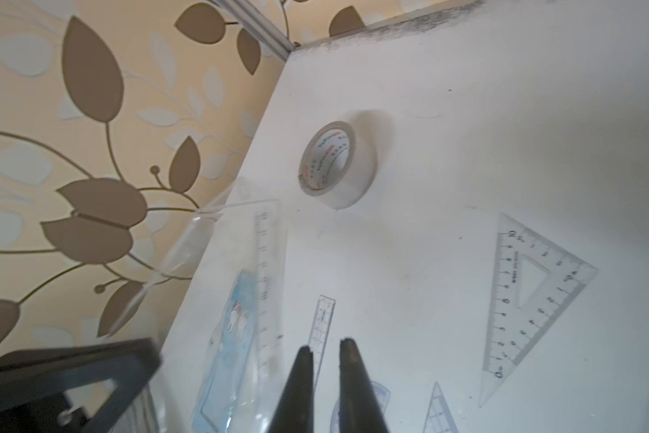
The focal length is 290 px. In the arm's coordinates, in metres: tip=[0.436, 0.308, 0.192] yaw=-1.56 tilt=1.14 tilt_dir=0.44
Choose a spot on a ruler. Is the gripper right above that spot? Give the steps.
Ruler: at (542, 276)
Spot straight below the gripper: (488, 369)
Gap right in the picture ≈ 0.051 m
Gap up in the picture ≈ 0.056 m
Picture right, in the arm's axes = (cos(yaw), sin(yaw)) = (cos(-1.56), sin(-1.56)) = (0.011, -1.000)
Picture up, in the arm's axes = (-sin(yaw), cos(yaw)) = (1.000, 0.011)
Move = gap right × picture right + gap up × picture up = 0.051 × (0.011, -1.000) + 0.056 × (1.000, 0.011) = (0.057, -0.050) m
New position = tip + move = (0.436, 0.308) + (0.057, -0.050) = (0.493, 0.258) m
Distance to move = √(0.057² + (-0.050)²) = 0.076 m
Lined up (within 0.02 m)? 0.076 ≥ 0.02, so no
